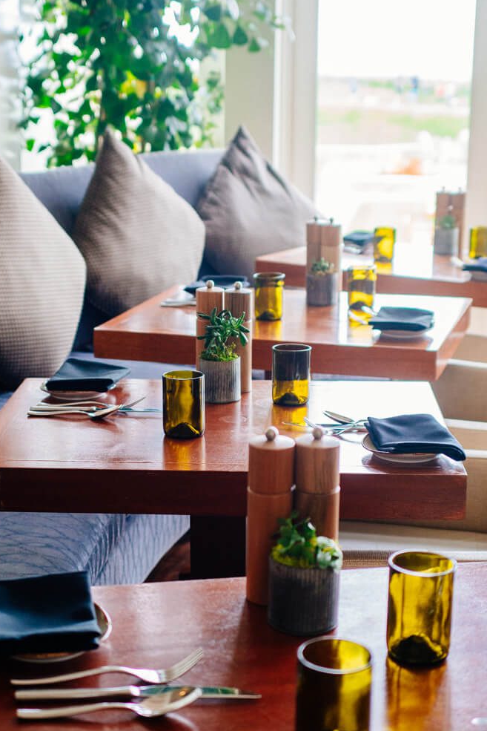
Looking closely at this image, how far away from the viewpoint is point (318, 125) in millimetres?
4648

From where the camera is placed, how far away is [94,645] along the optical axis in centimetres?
105

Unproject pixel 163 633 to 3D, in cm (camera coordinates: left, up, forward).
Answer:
(8, -26, 111)

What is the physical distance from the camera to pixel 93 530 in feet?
6.86

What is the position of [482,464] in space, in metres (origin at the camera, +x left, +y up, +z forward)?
(-0.41, -0.17, 2.01)

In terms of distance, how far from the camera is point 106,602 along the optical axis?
3.87 ft

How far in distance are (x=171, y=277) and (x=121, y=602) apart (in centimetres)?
232

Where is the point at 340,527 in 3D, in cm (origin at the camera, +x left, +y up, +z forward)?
(-17, -29, 207)

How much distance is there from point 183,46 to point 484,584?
10.1 feet

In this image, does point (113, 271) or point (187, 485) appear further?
point (113, 271)

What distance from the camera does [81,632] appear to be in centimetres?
104

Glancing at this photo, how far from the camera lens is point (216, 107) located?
4.55 metres

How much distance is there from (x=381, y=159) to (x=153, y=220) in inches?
61.2

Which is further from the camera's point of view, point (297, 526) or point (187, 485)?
point (187, 485)

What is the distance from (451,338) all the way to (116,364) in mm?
757

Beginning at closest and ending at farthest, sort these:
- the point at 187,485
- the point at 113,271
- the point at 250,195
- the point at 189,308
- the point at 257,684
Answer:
the point at 257,684 → the point at 187,485 → the point at 189,308 → the point at 113,271 → the point at 250,195

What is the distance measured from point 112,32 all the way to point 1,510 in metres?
2.53

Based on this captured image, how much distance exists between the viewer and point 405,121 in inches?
181

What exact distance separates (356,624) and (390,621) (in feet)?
0.22

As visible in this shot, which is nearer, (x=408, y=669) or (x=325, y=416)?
(x=408, y=669)

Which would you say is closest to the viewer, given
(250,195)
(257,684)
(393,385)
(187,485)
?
(257,684)

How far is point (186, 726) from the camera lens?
0.96 metres

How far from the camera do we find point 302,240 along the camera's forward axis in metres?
3.91
